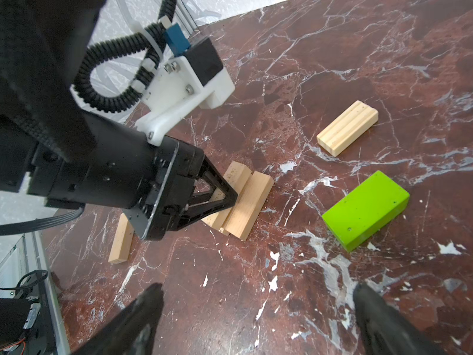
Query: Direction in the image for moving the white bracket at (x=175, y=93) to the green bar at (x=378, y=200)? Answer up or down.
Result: down
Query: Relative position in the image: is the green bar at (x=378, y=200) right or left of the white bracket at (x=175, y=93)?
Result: right
